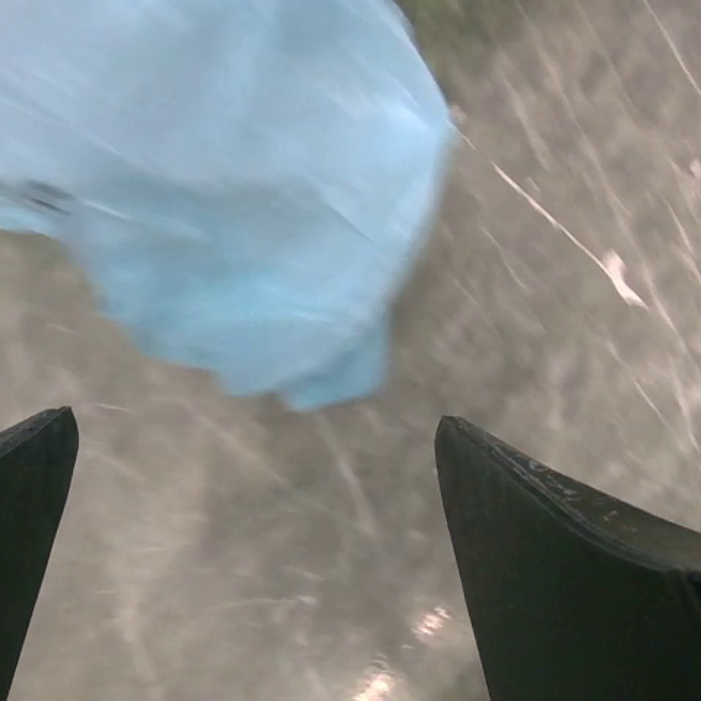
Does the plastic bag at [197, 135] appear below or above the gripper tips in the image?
In the image, the plastic bag at [197, 135] is above the gripper tips.
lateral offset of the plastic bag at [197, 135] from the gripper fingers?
I'd say 16 millimetres left.
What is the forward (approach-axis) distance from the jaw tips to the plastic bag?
65 millimetres in the pointing direction.
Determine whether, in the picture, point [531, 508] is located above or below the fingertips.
In the picture, point [531, 508] is below the fingertips.
